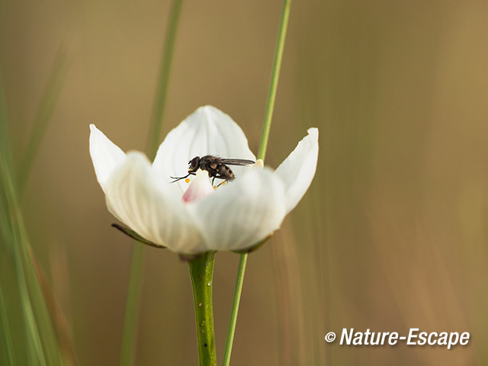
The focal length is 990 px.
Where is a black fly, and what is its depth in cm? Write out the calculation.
Position in the image: (213, 167)
Edge pixels: (171, 177), (253, 163)
Apparent span = √((253 - 171)² + (177 - 163)²) = 83 px
Actual span ≈ 1.0 cm
Depth = focal length × actual span / apparent span = 990 × 1.0 / 83 = 11.9 cm
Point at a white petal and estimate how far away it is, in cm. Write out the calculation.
Position in the image: (200, 142)
Edge pixels: (154, 161), (240, 128)
Apparent span = √((240 - 154)² + (161 - 128)²) = 92 px
Actual span ≈ 1.2 cm
Depth = focal length × actual span / apparent span = 990 × 1.2 / 92 = 12.9 cm
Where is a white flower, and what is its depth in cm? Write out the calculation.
Position in the image: (202, 202)
Edge pixels: (99, 181), (307, 188)
Apparent span = √((307 - 99)² + (188 - 181)²) = 208 px
Actual span ≈ 2.1 cm
Depth = focal length × actual span / apparent span = 990 × 2.1 / 208 = 10.0 cm
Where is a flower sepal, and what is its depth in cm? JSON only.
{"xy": [136, 235], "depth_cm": 10.1}
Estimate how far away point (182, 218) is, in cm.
9.7
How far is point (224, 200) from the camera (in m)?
0.097
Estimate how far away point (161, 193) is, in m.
0.096
